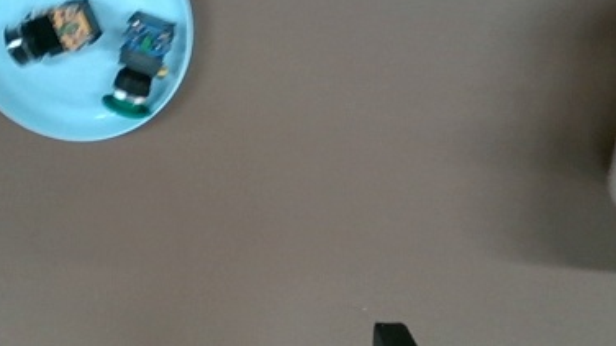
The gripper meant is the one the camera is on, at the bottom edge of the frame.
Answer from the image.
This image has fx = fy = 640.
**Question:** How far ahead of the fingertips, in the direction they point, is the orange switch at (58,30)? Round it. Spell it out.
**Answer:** Thirty-two centimetres.

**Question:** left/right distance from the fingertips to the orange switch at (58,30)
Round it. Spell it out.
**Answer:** Left by twelve centimetres.

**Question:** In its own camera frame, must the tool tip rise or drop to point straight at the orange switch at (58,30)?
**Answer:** Up.

